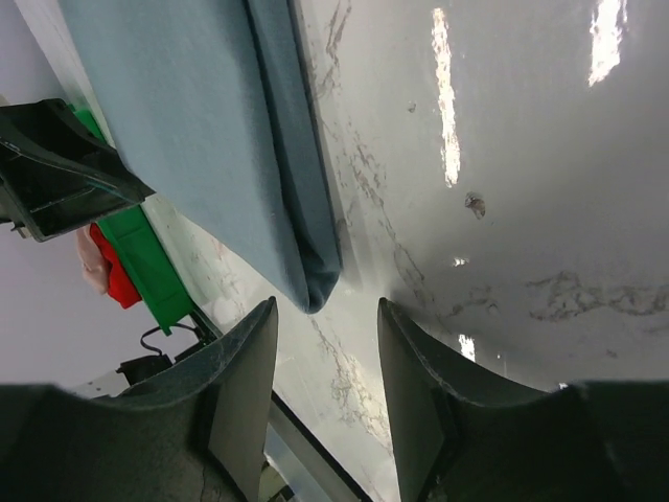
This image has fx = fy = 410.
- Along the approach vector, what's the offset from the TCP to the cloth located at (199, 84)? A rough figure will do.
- I'd say 0.06 metres.
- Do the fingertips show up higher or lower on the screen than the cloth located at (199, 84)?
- The fingertips are lower in the photo.
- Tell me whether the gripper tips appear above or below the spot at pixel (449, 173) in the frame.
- The gripper tips appear below the spot at pixel (449, 173) in the frame.
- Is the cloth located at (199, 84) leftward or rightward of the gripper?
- Confirmed: left.
